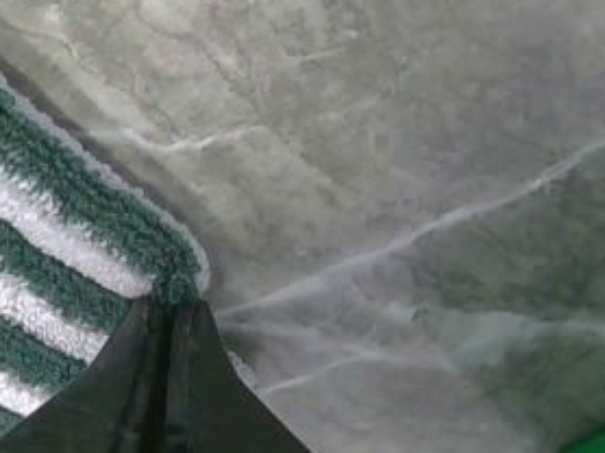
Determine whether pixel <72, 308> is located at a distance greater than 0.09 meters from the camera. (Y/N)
Y
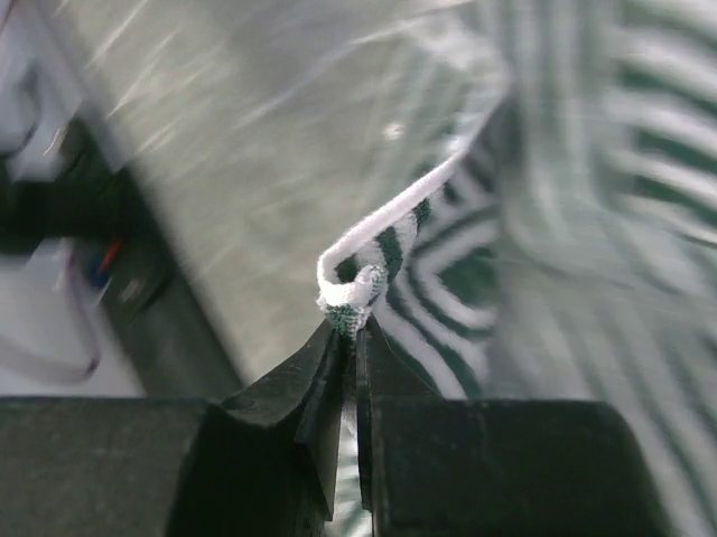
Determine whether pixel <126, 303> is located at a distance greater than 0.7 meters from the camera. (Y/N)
N
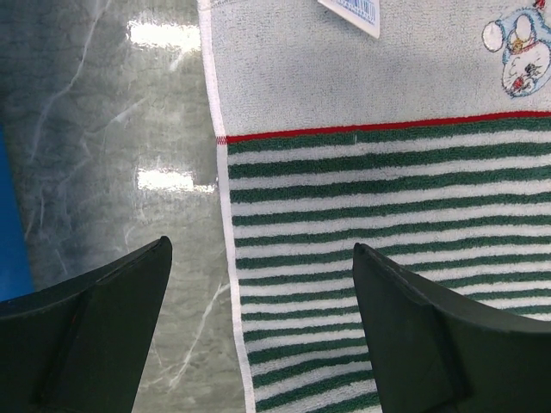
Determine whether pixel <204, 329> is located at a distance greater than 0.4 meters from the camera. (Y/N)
N
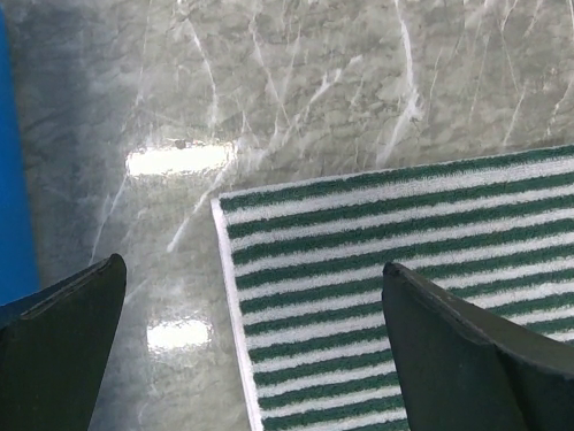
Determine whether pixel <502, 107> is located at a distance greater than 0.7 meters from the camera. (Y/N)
N
